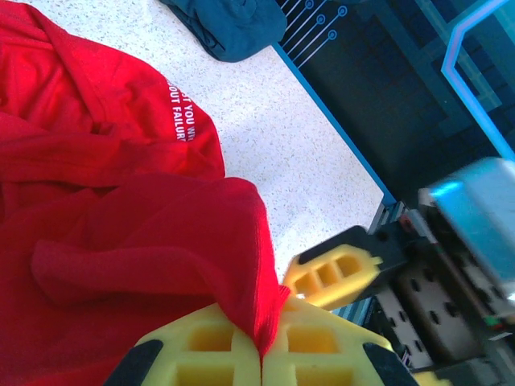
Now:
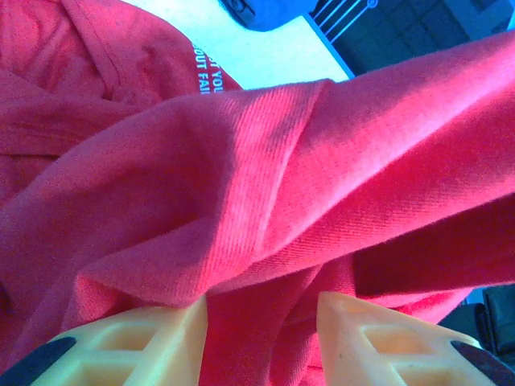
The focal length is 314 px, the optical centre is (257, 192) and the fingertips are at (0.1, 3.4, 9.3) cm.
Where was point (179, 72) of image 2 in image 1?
[156, 106]
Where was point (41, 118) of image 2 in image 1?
[42, 152]
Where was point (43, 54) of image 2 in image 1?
[42, 96]
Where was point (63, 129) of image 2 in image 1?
[61, 159]
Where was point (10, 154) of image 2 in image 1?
[16, 182]
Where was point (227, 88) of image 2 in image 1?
[197, 119]
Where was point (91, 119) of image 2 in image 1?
[84, 150]
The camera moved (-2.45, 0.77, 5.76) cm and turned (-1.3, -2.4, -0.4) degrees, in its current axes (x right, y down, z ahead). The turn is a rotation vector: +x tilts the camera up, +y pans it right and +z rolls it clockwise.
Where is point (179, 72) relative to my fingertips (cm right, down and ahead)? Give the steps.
Match in image 1: (156, 106)
Lens distortion: small
Without the rotation = (156, 106) rotated by (1.3, 2.4, 0.4) degrees = (170, 99)
Parallax in y = 99 - 72 = 27 px
Pixels from centre = 99 - 192 = -93 px
Depth = (focal length * move down - pixels from centre * move ahead) / parallax = (314 * 0.77 - (-93) * 5.76) / 27 = (241.78 - (-535.68)) / 27 = 777.46 / 27 = 28.8 cm
Right of the camera = (x - centre x) * depth / focal length = (179 - 257) * 28.8 / 314 = -7.2 cm
Down from the camera = (y - centre y) * depth / focal length = (72 - 192) * 28.8 / 314 = -11.0 cm
From the fingertips = (right, down, depth) - fingertips = (-7.2, -11.0, 28.8) - (0.1, 3.4, 9.3) = (-7.3, -14.4, 19.5) cm
Would the fingertips close on that exact spot? no
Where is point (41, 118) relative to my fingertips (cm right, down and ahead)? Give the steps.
Match in image 1: (42, 152)
Lens distortion: small
Without the rotation = (42, 152) rotated by (1.3, 2.4, 0.4) degrees = (60, 145)
Parallax in y = 145 - 118 = 27 px
Pixels from centre = 145 - 192 = -47 px
Depth = (focal length * move down - pixels from centre * move ahead) / parallax = (314 * 0.77 - (-47) * 5.76) / 27 = (241.78 - (-270.72)) / 27 = 512.5 / 27 = 19.0 cm
Right of the camera = (x - centre x) * depth / focal length = (41 - 257) * 19.0 / 314 = -13.1 cm
Down from the camera = (y - centre y) * depth / focal length = (118 - 192) * 19.0 / 314 = -4.5 cm
From the fingertips = (right, down, depth) - fingertips = (-13.1, -4.5, 19.0) - (0.1, 3.4, 9.3) = (-13.2, -7.9, 9.7) cm
Would the fingertips close on that exact spot? no
